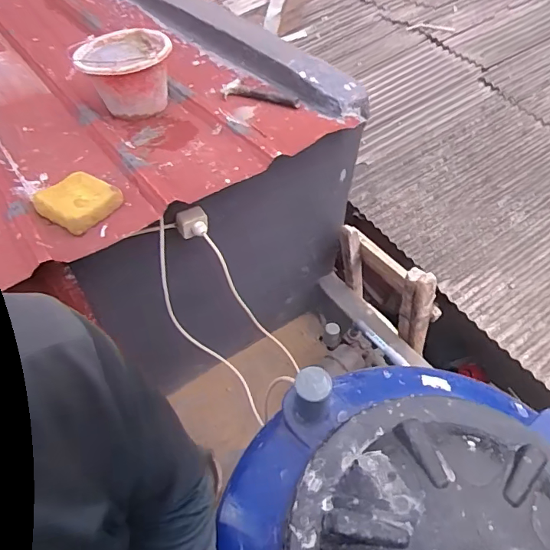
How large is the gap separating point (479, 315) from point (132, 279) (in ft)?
6.694

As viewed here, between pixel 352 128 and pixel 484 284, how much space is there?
1824 millimetres

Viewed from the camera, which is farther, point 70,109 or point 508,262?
point 508,262

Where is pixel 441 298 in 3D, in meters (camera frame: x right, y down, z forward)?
(0.942, 0.132, 2.596)

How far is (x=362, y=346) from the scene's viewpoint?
56.49 inches

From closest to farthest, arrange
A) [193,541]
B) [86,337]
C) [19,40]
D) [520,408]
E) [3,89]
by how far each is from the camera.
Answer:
[86,337] < [193,541] < [520,408] < [3,89] < [19,40]

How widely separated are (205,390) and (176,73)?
39.81 inches

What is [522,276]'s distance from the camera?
262.0 cm

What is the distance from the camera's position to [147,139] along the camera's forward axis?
1.143 m

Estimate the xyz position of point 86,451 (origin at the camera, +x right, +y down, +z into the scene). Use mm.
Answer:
(-108, 102, 265)

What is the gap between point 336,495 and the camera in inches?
23.65

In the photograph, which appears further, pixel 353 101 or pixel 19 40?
pixel 19 40

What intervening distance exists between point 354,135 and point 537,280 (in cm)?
195.6

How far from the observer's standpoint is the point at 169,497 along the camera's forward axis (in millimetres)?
411

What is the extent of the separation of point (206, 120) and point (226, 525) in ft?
3.036

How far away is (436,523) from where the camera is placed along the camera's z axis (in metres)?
0.541

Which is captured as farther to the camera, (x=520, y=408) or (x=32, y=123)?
(x=32, y=123)

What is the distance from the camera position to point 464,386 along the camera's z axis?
0.781 m

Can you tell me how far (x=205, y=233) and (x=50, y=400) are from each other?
0.840 metres

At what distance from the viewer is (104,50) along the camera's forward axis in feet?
3.985

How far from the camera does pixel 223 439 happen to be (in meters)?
1.508

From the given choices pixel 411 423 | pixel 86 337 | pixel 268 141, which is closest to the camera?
pixel 86 337

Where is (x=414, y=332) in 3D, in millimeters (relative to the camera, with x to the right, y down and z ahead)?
(453, 186, 1498)
